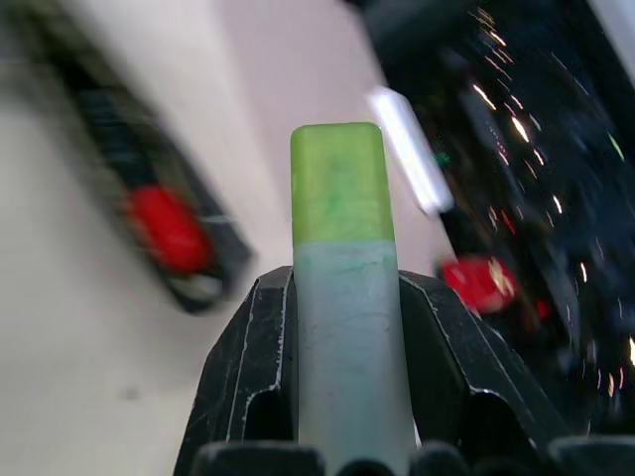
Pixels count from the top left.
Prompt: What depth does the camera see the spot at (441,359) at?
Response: 6.5 centimetres.

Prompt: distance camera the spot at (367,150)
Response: 10.1 centimetres.

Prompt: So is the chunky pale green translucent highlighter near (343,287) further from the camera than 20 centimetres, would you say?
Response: No.

